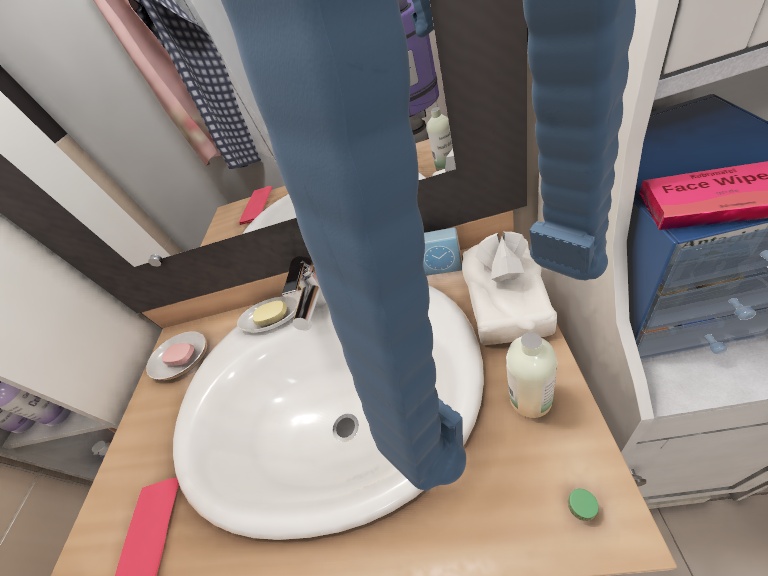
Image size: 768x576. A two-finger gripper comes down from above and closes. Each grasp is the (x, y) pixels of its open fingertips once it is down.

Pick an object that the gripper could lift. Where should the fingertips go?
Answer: [[494, 362], [572, 355]]

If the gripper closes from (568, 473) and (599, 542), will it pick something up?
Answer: Yes

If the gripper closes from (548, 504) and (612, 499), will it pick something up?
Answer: Yes

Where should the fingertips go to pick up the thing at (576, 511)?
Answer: [[560, 489], [605, 524]]

